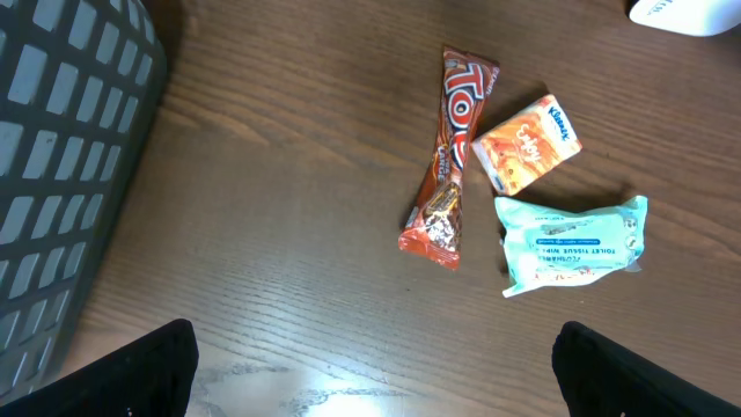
| width (the orange packet at pixel (521, 150)) | 51 mm |
| the red snack bar depth estimate | 300 mm |
| the orange packet at pixel (521, 150) length | 75 mm |
